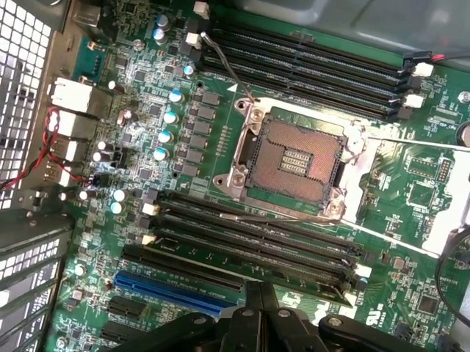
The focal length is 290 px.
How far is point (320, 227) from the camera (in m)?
0.207
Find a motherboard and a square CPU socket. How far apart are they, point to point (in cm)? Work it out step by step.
Motherboard: at (345, 139), depth ≈ 19.9 cm
Square CPU socket: at (294, 163), depth ≈ 20.5 cm
Difference in the image plane ≈ 3.7 cm
Depth difference = 20.5 - 19.9 = 0.6 cm
Straight-line distance = √(difference in the image plane² + depth difference²) = √(3.7² + 0.6²) = 3.7 cm
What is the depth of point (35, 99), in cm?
17.1
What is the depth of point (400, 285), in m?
0.207
